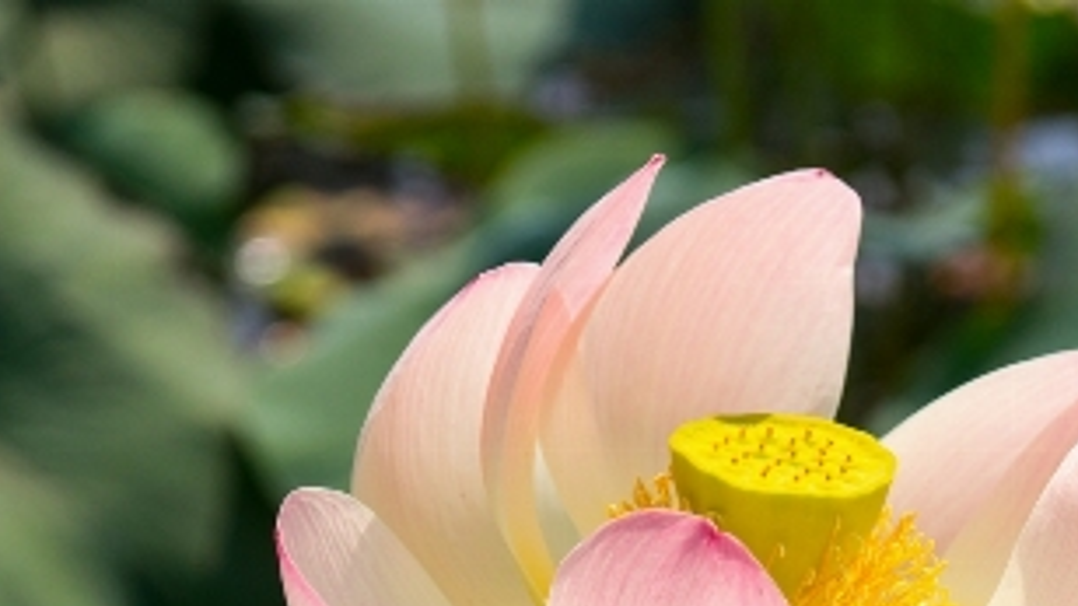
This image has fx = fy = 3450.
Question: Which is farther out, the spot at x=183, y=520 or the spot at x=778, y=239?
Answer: The spot at x=183, y=520, it's more distant.

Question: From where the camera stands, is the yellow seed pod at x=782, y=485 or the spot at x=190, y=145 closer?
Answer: The yellow seed pod at x=782, y=485, I think.

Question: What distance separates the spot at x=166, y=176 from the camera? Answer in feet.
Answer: Maybe 6.8 feet.

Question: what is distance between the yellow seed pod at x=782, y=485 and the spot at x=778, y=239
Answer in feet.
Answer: Roughly 0.2 feet.

